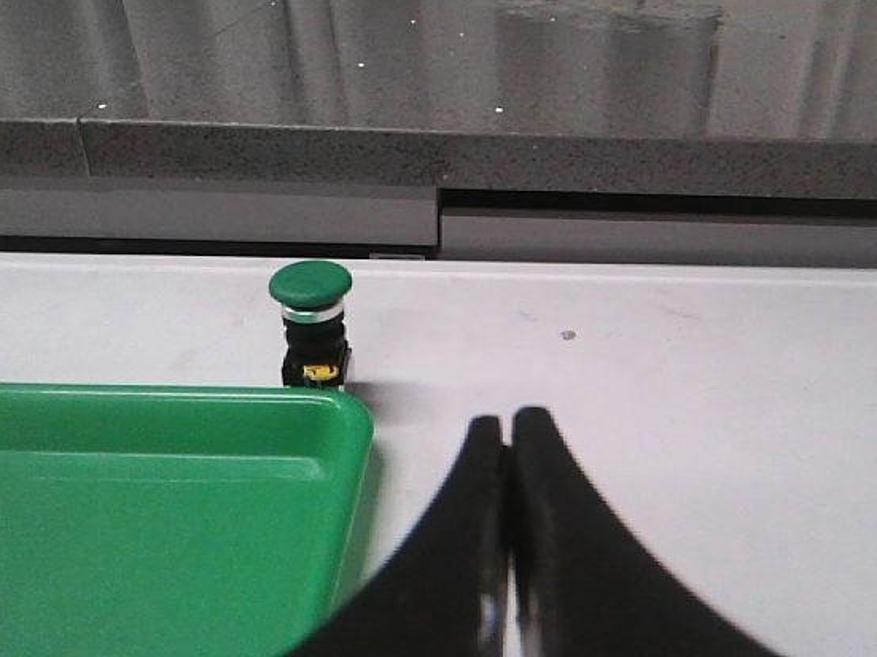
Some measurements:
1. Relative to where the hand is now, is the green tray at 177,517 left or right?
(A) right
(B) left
(B)
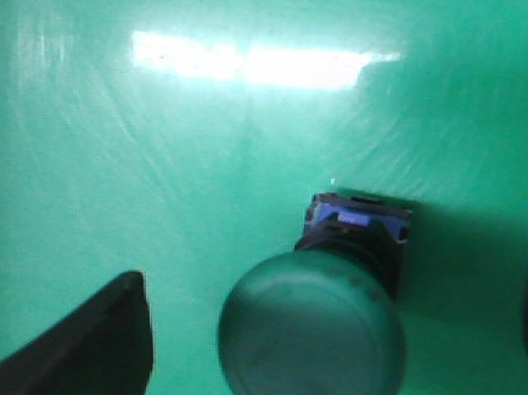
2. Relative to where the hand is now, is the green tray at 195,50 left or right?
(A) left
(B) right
(A)
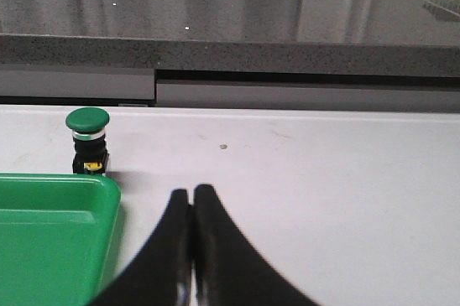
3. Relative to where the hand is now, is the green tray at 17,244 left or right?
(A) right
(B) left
(B)
